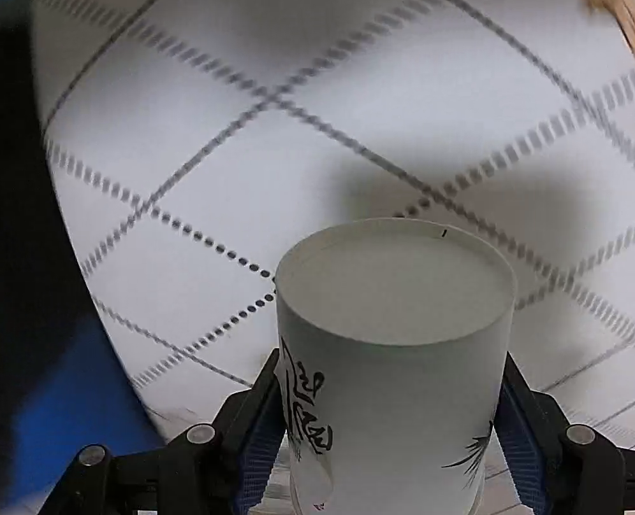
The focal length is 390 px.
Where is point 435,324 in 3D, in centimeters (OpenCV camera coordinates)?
(2.3, 1.3, 7.4)

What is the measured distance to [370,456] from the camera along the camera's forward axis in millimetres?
79

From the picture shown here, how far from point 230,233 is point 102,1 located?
4.11 inches

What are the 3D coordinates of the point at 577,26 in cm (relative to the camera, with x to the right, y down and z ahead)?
(8.0, -7.7, 9.0)

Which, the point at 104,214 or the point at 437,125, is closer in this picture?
the point at 437,125

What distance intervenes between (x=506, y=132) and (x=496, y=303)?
64 mm

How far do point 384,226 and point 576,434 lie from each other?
0.242 ft

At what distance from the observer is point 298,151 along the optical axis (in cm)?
12.4

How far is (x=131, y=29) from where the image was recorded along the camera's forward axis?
4.37 inches

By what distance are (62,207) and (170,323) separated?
0.071 meters

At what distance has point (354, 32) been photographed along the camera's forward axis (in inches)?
4.13

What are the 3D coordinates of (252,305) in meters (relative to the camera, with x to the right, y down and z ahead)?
(-0.026, 0.019, 0.152)

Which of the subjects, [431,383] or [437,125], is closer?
[431,383]

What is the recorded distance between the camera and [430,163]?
11.9 centimetres

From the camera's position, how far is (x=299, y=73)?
113 millimetres

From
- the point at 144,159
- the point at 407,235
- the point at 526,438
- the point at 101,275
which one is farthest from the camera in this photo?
the point at 101,275

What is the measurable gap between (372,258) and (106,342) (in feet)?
0.494

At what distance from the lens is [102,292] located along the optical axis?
161 mm

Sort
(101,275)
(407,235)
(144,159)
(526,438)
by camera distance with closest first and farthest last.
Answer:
(526,438) < (407,235) < (144,159) < (101,275)

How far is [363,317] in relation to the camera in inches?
3.08

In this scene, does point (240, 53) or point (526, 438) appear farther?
point (240, 53)

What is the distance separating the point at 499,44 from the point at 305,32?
6.0 cm

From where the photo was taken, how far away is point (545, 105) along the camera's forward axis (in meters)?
0.104
